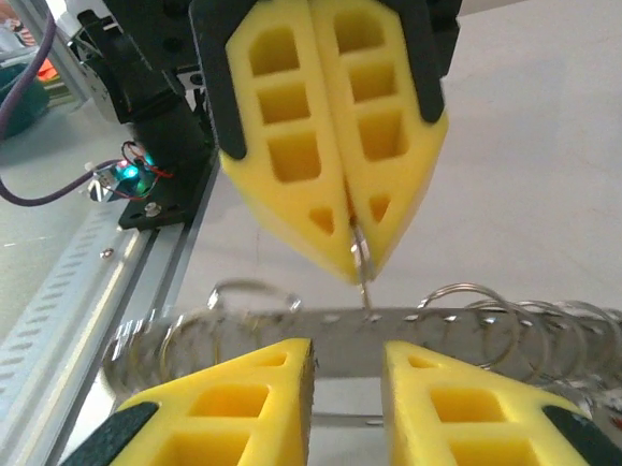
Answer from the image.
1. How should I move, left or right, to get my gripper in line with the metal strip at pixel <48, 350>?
left
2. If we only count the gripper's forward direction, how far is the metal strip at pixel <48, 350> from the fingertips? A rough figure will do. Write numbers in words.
fourteen centimetres
